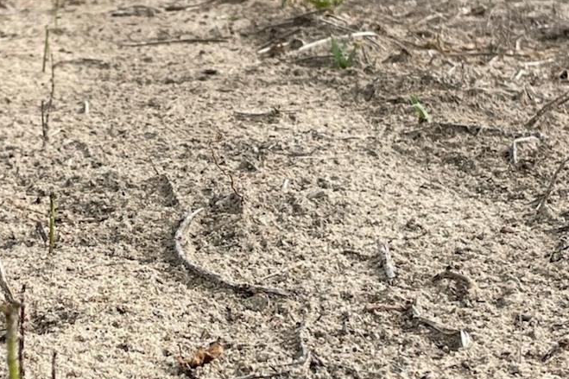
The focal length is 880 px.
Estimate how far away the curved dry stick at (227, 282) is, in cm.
145.3
